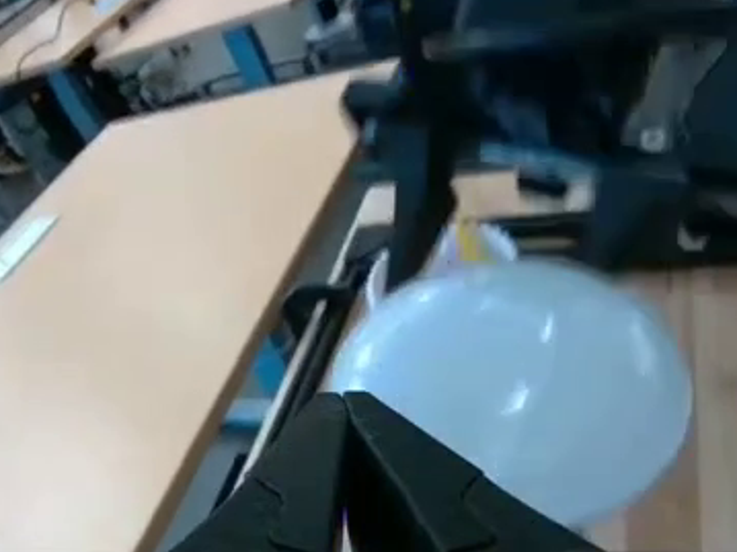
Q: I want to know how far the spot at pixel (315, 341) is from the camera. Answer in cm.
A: 67.3 cm
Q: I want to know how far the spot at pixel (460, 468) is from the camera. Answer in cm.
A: 7.7 cm
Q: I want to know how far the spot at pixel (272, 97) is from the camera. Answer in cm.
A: 126.4 cm
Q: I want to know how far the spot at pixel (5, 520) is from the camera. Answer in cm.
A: 65.6 cm
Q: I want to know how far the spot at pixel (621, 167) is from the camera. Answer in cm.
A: 26.1 cm
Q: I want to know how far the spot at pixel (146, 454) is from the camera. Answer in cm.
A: 66.5 cm
